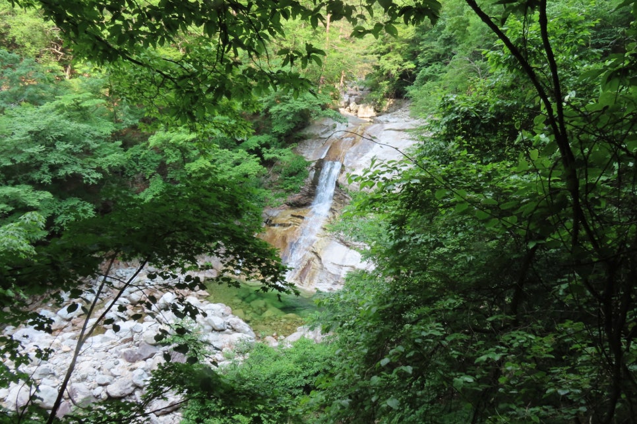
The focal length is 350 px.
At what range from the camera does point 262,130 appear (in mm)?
16906

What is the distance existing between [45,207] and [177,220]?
11006 millimetres

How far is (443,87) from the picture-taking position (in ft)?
34.3

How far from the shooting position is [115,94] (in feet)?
11.3

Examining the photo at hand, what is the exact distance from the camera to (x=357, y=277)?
5.30 metres

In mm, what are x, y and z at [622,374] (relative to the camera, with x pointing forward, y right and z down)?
(1209, 1063, 568)

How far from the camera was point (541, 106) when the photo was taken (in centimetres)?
254

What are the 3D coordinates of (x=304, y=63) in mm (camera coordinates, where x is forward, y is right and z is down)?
(2129, -87, -915)

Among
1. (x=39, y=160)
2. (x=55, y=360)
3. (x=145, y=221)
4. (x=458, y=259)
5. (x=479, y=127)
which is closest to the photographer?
(x=145, y=221)

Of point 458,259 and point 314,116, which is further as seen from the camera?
point 314,116

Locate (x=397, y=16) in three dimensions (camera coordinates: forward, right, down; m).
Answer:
(1.58, 0.36, -0.89)

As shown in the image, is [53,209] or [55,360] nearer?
[55,360]

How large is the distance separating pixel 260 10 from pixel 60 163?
11494 millimetres

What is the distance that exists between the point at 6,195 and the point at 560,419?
12581mm

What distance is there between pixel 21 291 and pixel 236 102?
2.17 metres

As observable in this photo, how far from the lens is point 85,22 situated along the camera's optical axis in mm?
2309

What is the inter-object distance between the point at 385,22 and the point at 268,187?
13608 mm

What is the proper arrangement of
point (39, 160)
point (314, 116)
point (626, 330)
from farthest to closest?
1. point (314, 116)
2. point (39, 160)
3. point (626, 330)

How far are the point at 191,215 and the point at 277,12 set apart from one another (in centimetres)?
131

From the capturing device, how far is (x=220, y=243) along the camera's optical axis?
251cm

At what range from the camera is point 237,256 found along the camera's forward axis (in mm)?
2592

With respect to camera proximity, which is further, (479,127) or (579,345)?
(479,127)

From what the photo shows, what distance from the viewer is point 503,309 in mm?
2170
